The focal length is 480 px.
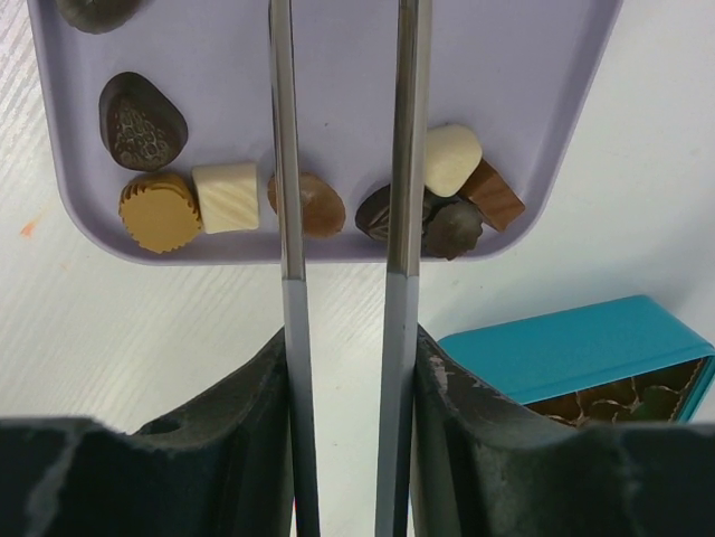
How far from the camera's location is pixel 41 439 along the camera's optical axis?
1.34 inches

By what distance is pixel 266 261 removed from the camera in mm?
219

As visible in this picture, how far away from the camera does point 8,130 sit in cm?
17.5

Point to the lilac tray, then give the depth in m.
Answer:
[213,67], 0.181 m

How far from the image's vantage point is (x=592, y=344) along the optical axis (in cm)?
29.5

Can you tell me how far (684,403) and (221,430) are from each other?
0.361 meters

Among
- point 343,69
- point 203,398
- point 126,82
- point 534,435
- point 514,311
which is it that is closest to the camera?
point 534,435

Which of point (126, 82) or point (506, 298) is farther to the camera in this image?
point (506, 298)

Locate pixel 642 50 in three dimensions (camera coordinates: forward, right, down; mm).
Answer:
(235, 140, -107)

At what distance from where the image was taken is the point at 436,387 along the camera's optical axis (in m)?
0.093

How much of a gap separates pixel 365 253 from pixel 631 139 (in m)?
0.160

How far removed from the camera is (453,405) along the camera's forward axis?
83mm

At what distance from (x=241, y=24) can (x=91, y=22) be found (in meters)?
0.051

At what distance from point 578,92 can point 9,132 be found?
0.789 ft

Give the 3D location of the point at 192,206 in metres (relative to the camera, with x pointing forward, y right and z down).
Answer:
(0.191, -0.065, -0.024)

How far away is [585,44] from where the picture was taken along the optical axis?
0.722ft

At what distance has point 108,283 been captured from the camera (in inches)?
8.54

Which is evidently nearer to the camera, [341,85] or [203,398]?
[203,398]
